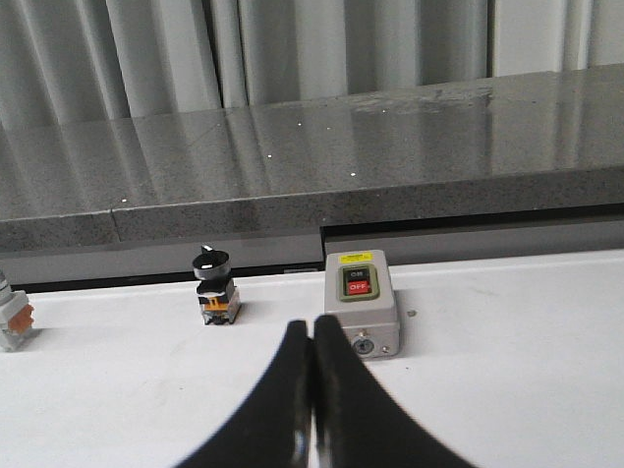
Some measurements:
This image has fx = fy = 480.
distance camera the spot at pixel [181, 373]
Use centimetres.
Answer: Depth: 41.4 cm.
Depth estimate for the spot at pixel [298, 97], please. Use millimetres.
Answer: About 1156 mm from the camera.
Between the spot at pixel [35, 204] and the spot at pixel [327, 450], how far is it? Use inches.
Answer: 23.9 in
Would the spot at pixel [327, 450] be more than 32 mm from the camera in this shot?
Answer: yes
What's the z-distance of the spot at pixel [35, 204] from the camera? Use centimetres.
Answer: Around 57.8 cm.
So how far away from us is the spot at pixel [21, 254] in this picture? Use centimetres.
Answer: Approximately 55.8 cm.
